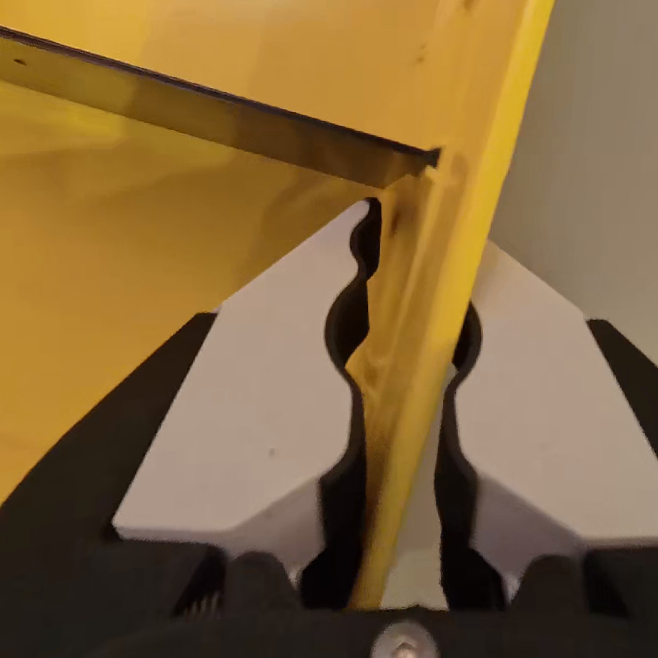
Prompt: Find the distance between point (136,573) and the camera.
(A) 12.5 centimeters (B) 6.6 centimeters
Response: B

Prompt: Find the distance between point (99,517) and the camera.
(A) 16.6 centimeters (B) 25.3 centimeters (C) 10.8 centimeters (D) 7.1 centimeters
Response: D

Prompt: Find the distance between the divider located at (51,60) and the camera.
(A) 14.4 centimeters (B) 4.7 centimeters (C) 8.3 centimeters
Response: A

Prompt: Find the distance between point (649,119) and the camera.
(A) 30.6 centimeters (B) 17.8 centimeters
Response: B

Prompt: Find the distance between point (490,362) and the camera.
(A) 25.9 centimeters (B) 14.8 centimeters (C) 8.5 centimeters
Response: C

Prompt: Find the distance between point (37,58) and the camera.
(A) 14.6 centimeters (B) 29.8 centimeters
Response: A

